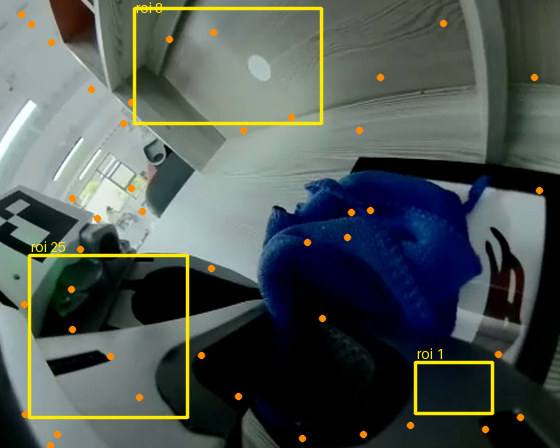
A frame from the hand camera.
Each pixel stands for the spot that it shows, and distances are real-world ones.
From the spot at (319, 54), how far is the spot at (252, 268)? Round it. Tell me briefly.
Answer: Somewhere around 28 cm.
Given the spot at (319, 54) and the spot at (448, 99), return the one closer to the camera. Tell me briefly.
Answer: Closer: the spot at (448, 99)
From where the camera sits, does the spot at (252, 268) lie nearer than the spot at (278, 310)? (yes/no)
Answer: No.
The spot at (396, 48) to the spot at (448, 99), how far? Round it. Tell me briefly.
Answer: Approximately 8 cm.
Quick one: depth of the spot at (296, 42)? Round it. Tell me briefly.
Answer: Depth: 20 cm.
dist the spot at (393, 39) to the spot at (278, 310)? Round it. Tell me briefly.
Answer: Best guess: 27 cm.
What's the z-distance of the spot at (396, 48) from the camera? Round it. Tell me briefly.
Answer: About 14 cm.
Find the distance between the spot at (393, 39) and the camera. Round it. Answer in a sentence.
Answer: The depth is 14 cm.
